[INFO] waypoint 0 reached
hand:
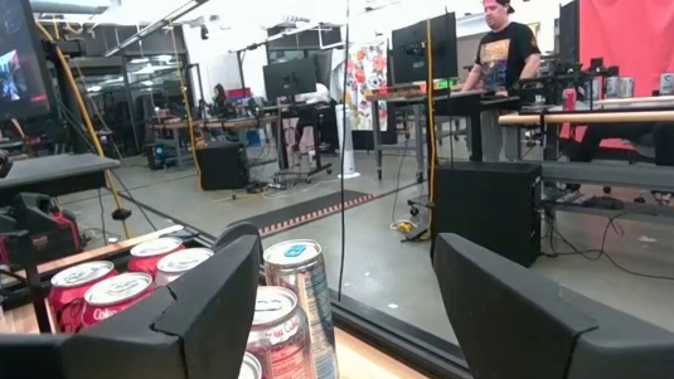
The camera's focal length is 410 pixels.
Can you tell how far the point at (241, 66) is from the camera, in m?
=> 5.30 m
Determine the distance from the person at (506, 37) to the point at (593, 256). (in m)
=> 1.56 m
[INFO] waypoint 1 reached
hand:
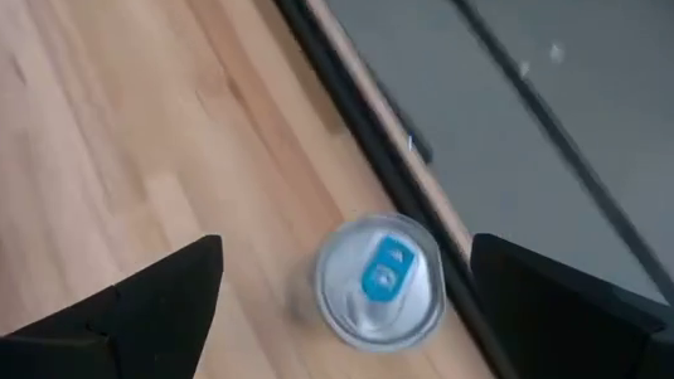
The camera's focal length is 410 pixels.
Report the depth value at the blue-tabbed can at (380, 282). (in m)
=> 0.16 m
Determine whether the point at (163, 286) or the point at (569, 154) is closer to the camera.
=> The point at (163, 286)
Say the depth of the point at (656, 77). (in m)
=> 1.64 m
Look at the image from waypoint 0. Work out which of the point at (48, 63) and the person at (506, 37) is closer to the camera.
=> The point at (48, 63)
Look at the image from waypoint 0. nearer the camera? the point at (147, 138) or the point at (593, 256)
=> The point at (593, 256)
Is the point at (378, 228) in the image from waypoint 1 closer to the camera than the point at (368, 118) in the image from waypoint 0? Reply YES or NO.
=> YES
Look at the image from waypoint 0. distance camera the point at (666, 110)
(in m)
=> 2.03 m
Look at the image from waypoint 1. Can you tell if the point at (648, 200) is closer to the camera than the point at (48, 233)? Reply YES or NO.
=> NO
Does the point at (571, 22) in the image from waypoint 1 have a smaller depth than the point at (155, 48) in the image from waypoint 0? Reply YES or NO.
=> YES
